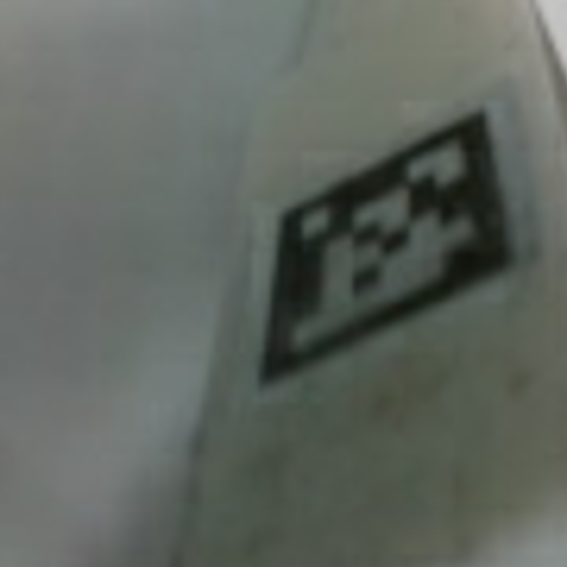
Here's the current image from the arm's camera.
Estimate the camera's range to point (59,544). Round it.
roughly 16 centimeters
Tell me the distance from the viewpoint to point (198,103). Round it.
roughly 14 centimeters
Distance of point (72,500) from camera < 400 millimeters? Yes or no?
yes
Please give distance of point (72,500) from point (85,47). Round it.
roughly 4 centimeters
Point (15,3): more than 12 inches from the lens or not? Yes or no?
no
